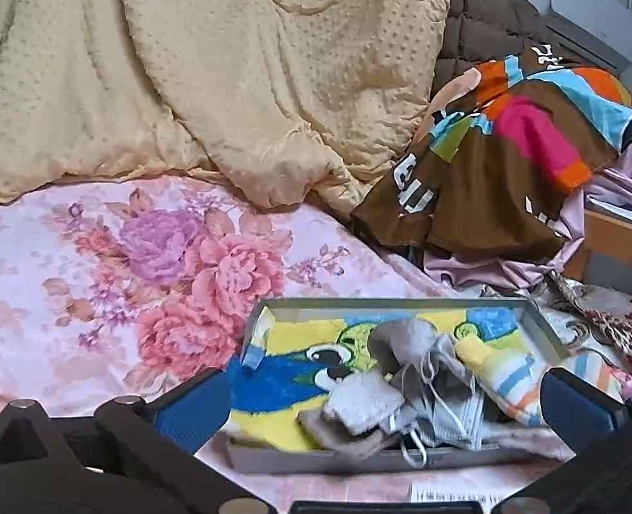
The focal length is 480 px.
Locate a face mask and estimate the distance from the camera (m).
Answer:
[413, 392], 0.383 m

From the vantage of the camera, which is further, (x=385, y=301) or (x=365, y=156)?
(x=365, y=156)

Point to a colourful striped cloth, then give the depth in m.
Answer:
(522, 148), 0.653 m

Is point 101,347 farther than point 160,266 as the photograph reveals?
No

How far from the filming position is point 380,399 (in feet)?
1.28

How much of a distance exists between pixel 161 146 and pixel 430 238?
43.1cm

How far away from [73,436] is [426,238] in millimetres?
675

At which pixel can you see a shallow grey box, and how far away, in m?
[548, 328], 0.535 m

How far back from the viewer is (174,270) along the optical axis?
0.62m

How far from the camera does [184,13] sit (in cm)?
83.4

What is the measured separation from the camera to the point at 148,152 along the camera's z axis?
0.69 meters

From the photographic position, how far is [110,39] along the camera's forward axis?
75.0 centimetres

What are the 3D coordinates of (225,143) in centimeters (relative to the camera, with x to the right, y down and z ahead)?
(-14.4, -17.5, 73.0)

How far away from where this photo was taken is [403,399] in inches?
14.98

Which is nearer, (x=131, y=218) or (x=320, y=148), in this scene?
(x=131, y=218)

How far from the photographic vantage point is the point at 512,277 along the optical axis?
636mm

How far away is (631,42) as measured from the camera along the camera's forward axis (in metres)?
1.70

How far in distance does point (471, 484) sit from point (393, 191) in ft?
1.61

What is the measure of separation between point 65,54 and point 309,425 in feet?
2.33

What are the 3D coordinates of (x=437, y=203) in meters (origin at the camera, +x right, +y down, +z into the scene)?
(0.183, -0.082, 0.713)

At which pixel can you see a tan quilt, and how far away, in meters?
(156, 20), 0.789 meters
